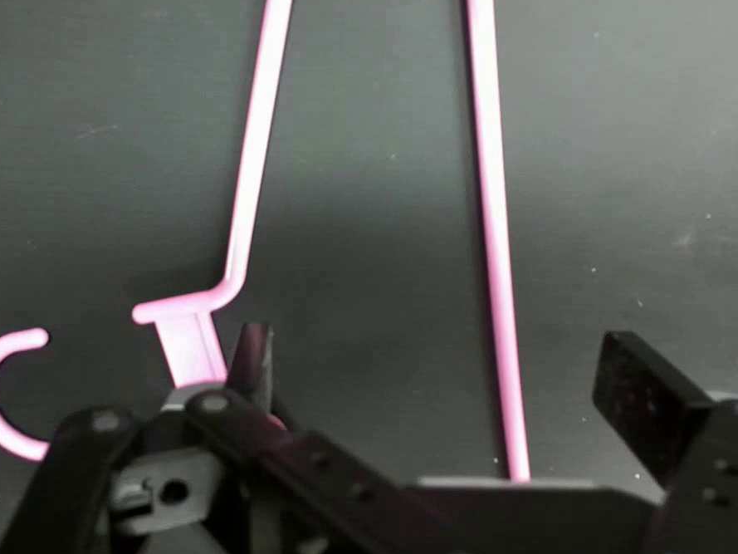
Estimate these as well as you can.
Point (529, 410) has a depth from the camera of 235 millimetres.
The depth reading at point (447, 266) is 212 millimetres.
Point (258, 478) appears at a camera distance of 92 millimetres.
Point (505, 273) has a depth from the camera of 210 millimetres.
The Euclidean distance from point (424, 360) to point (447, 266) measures 37 millimetres.
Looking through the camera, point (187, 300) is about 207 millimetres away.
